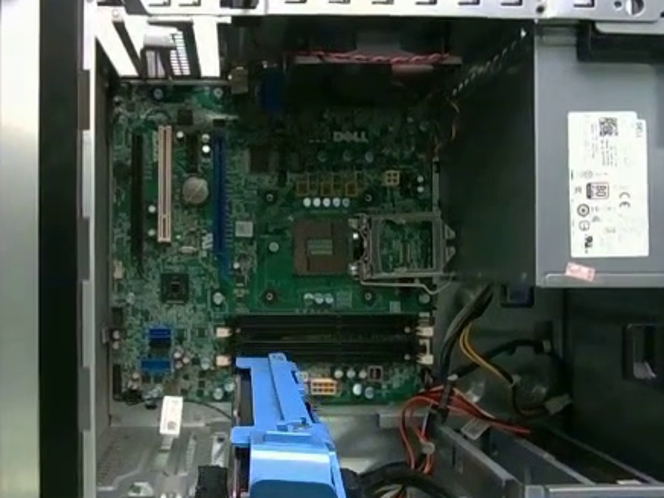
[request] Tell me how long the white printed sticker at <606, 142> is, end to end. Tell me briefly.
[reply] It measures roughly 77mm.
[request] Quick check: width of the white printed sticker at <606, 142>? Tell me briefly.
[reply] The white printed sticker at <606, 142>: about 42mm.
